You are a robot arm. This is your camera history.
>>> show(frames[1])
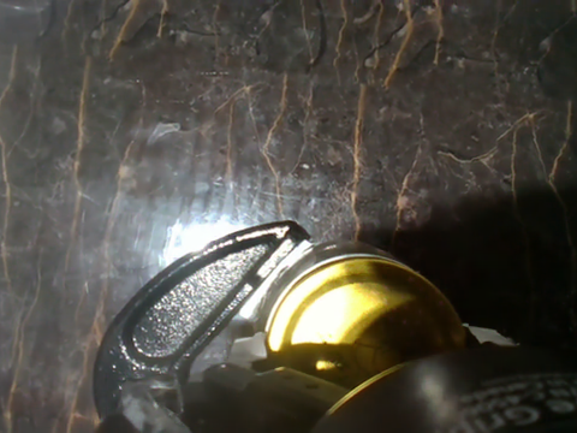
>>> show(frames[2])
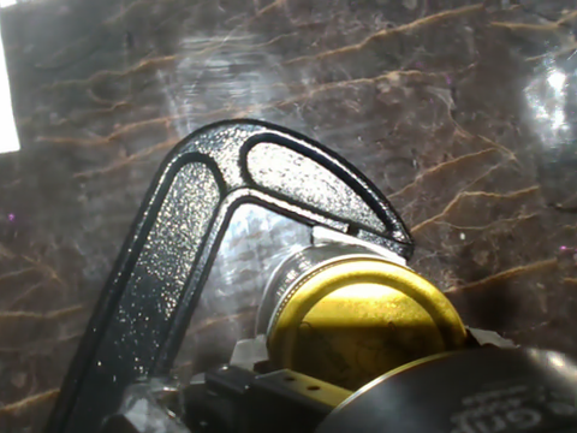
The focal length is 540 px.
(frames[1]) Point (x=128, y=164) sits 28 centimetres from the camera.
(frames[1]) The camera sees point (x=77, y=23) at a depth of 29 centimetres.
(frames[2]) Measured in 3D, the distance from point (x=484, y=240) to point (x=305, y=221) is 10 centimetres.
